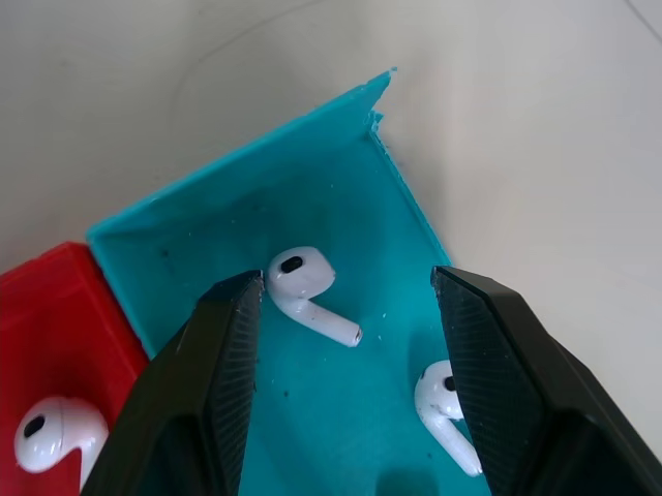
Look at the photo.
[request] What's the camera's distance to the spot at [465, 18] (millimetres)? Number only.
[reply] 130
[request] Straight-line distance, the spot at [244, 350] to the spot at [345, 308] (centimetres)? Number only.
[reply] 4.3
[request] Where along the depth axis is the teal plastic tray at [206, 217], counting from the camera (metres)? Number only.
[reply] 0.114
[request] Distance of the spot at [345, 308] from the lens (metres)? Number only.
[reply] 0.117
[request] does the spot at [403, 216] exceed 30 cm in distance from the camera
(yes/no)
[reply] no
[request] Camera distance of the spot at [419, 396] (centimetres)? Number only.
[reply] 11.0
